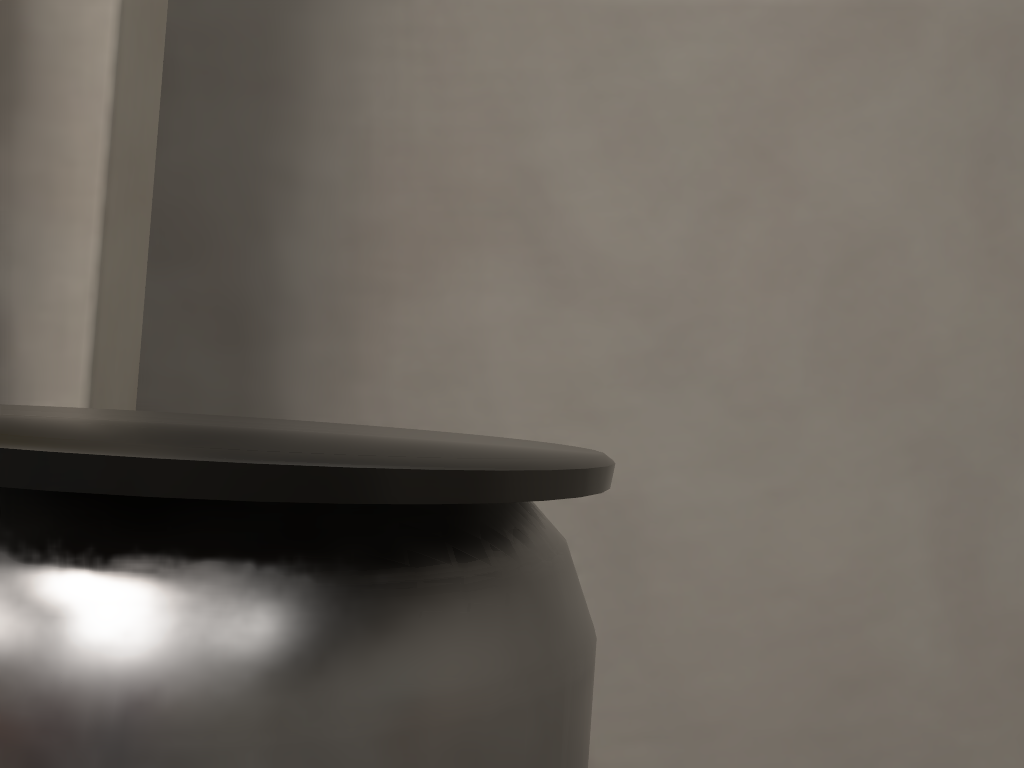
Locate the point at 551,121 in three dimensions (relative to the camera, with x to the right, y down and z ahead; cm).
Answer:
(6.7, -44.3, 162.0)

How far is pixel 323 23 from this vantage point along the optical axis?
156.0 cm

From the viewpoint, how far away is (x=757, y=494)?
65.83 inches

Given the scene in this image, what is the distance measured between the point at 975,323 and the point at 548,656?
1.550 meters

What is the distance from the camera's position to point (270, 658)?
366 millimetres

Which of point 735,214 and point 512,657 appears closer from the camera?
point 512,657

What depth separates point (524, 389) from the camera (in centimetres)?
160.7

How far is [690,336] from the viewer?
1.656 m

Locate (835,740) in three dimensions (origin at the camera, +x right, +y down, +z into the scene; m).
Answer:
(0.569, 0.627, 1.690)

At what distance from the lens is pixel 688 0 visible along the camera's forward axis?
65.44 inches

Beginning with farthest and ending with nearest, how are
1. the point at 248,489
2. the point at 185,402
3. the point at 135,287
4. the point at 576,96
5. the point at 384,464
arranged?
the point at 576,96, the point at 185,402, the point at 135,287, the point at 384,464, the point at 248,489

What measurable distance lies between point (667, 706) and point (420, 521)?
4.388ft

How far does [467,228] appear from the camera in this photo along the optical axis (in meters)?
1.595

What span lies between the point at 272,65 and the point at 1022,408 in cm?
144.8

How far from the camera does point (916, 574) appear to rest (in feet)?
5.641

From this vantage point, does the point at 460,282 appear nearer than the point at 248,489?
No

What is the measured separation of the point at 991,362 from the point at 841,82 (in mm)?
575

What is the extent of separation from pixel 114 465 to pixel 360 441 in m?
0.164

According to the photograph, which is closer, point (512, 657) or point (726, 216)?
point (512, 657)

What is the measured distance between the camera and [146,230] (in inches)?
47.12

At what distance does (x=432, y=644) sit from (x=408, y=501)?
0.219 feet

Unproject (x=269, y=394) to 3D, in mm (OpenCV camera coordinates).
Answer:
(-389, 17, 1539)

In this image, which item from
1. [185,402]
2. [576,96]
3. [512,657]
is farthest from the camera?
[576,96]
